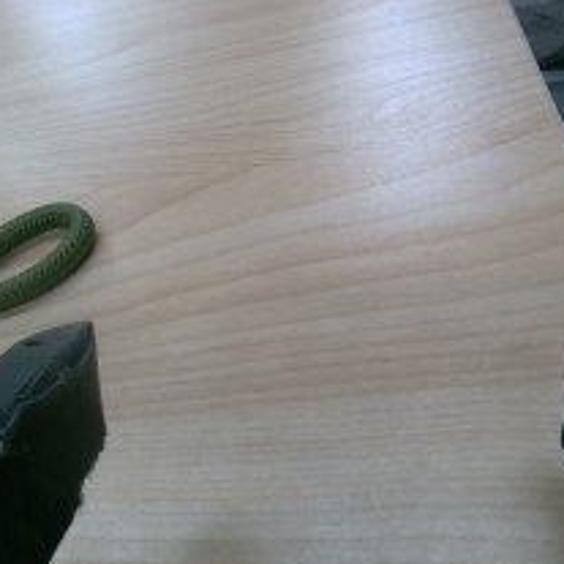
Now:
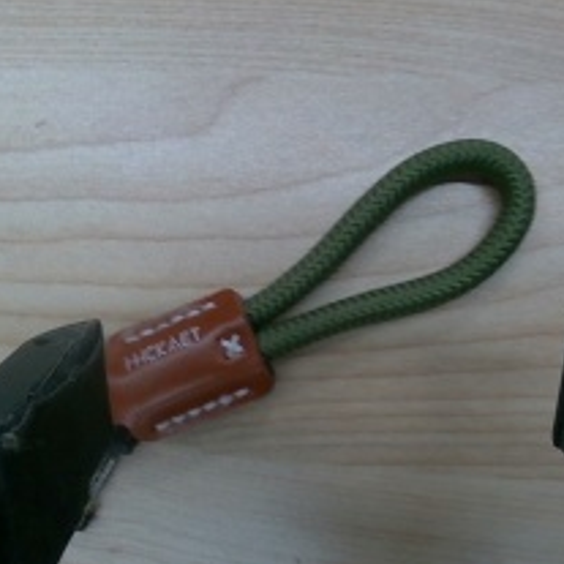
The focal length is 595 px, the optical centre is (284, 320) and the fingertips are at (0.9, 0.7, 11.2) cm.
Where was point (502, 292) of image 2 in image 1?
[71, 294]
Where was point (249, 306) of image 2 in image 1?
out of view
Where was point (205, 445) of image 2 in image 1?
out of view
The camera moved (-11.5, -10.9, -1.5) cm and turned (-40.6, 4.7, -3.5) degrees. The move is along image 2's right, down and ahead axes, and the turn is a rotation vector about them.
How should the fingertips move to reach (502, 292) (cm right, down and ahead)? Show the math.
Same point in image 1: (71, 294)
Lens distortion: small
Corrected for the turn = (71, 294) rotated by (40.6, -4.7, 3.5) degrees = (-65, -276)
Parallax in y = -276 − 292 = -568 px
Pixels from centre = -276 − 320 = -596 px
Depth = (focal length × move down − pixels from centre × move ahead) / parallax = (595 × (-10.9) − (-596) × (-1.5)) / (-568) = (-6485.5 − 894) / (-568) = -7379.5 / (-568) = 13.0 cm
Right of the camera = (x − centre x) × depth / focal length = (502 − 284) × 13.0 / 595 = 4.8 cm
Down from the camera = (y − centre y) × depth / focal length = (292 − 320) × 13.0 / 595 = -0.6 cm
Offset = (right, down, depth) − fingertips = (4.8, -0.6, 13.0) − (0.9, 0.7, 11.2) = (3.9, -1.3, 1.8) cm
If I closed now, would that point be between the fingertips? no
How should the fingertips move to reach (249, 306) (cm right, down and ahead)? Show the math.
Same point in image 1: out of view, so can't triangulate
Depth by eye ≈ 12.7 cm
Right of the camera = (x − centre x) × depth / focal length = (249 − 284) × 12.7 / 595 = -0.7 cm
Down from the camera = (y − centre y) × depth / focal length = (306 − 320) × 12.7 / 595 = -0.3 cm
Offset = (right, down, depth) − fingertips = (-0.7, -0.3, 12.7) − (0.9, 0.7, 11.2) = (-1.6, -1.0, 1.5) cm
If I closed now, would that point be between the fingertips? no
